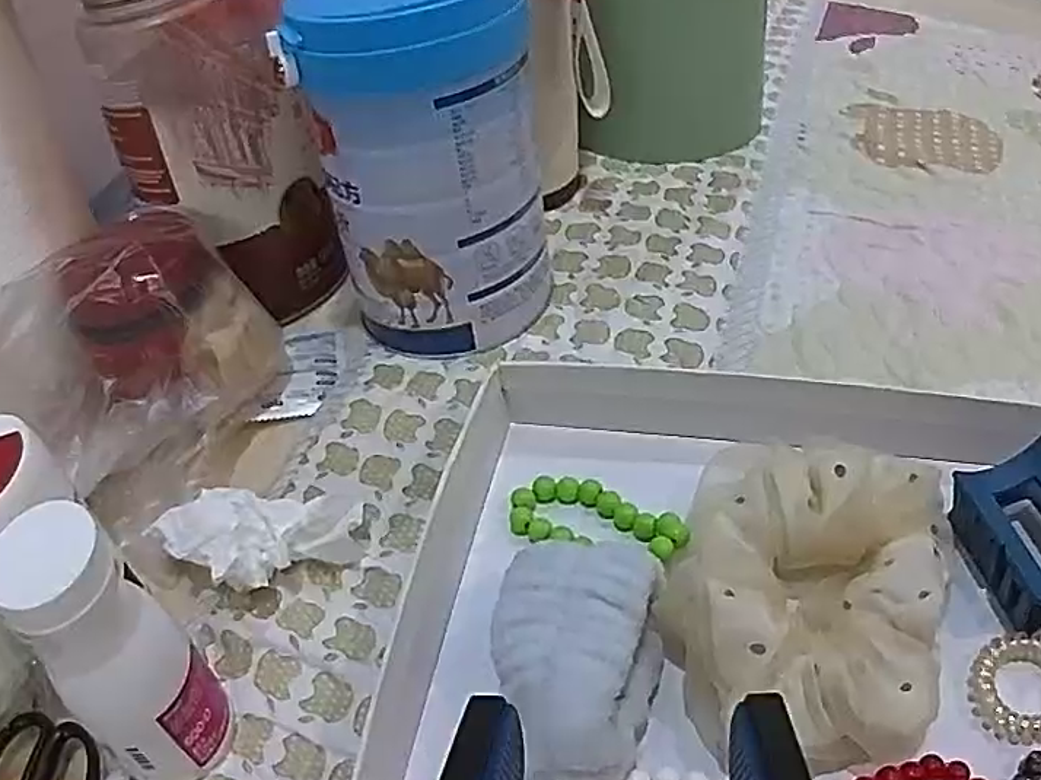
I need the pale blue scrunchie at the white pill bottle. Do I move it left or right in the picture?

left

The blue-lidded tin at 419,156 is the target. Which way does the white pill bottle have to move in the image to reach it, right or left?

right

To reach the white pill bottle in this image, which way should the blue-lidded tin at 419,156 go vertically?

down

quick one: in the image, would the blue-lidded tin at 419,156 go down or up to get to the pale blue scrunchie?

down

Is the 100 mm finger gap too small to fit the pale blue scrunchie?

No.

